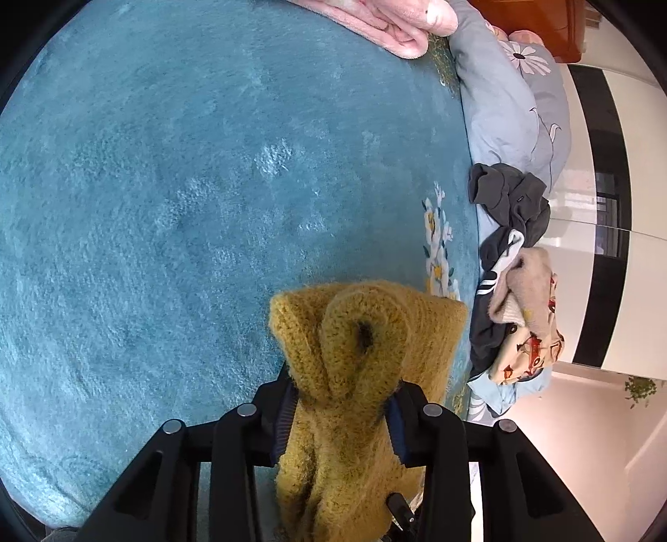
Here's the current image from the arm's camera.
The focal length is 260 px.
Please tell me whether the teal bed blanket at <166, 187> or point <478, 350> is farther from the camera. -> point <478, 350>
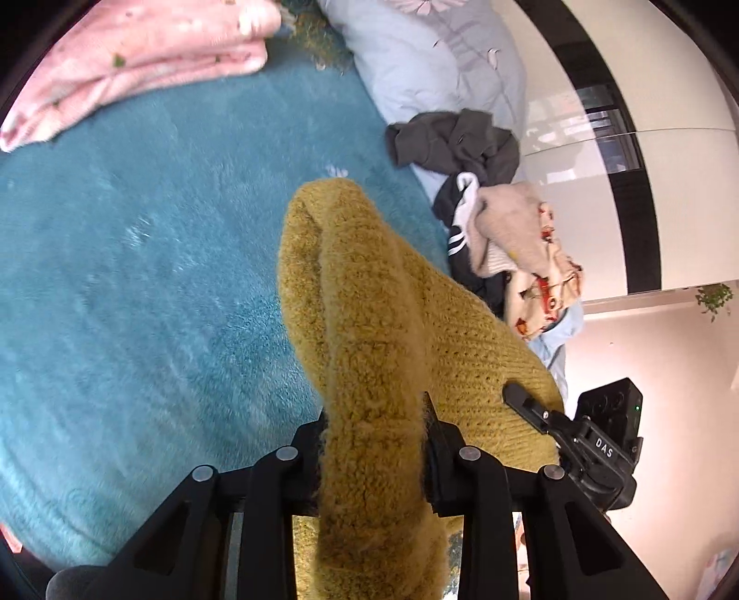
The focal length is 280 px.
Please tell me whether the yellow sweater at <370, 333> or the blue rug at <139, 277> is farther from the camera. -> the blue rug
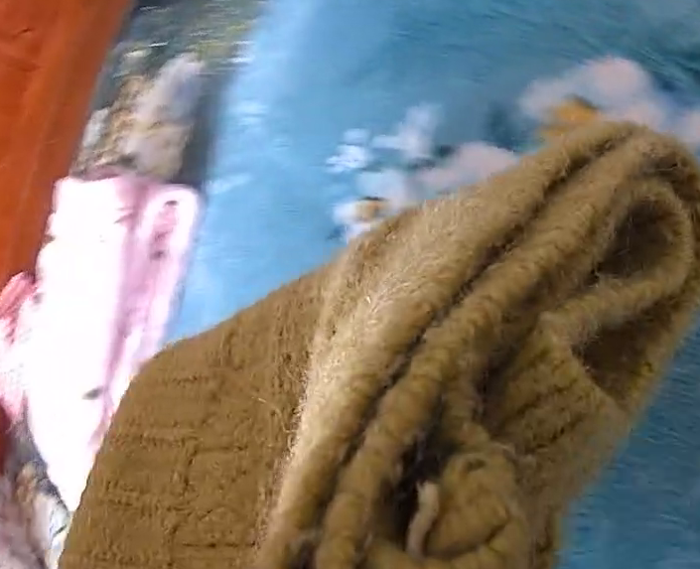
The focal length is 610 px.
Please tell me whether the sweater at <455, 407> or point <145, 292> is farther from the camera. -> point <145, 292>
